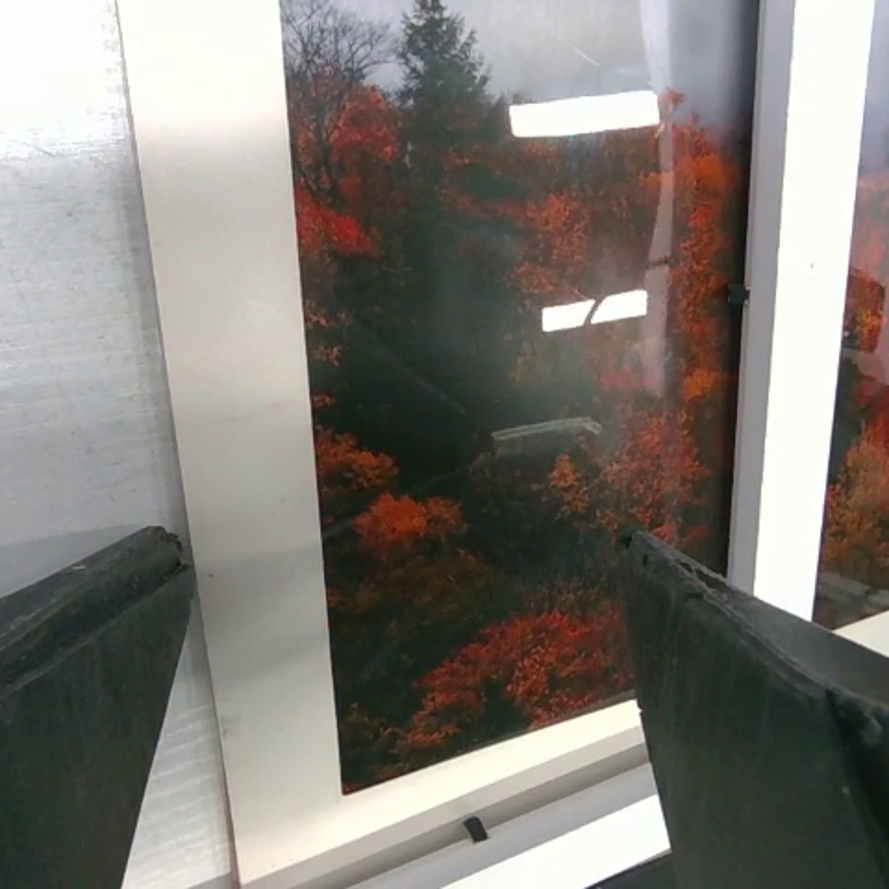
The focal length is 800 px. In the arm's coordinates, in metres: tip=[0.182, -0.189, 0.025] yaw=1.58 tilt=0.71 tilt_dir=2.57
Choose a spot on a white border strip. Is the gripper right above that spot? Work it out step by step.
White border strip: pixel (795, 443)
Where the gripper would land: (367, 517)
Gap right in the image: about 0.113 m
Gap up in the image: about 0.003 m
Image right, in the arm's axes = (cos(yaw), sin(yaw)) = (cos(1.58), sin(1.58)) = (-0.009, 1.000)
Image up, in the arm's axes = (-sin(yaw), cos(yaw)) = (-1.000, -0.009)
Move = gap right * image right + gap up * image up = 0.113 * (-0.009, 1.000) + 0.003 * (-1.000, -0.009) = (-0.004, 0.113) m
Target = tip + move = (0.182, -0.189) + (-0.004, 0.113) = (0.178, -0.076) m
Length of the move = sqrt((-0.004)^2 + 0.113^2) = 0.113 m
Lined up (within 0.02 m)? 0.113 >= 0.02, so no
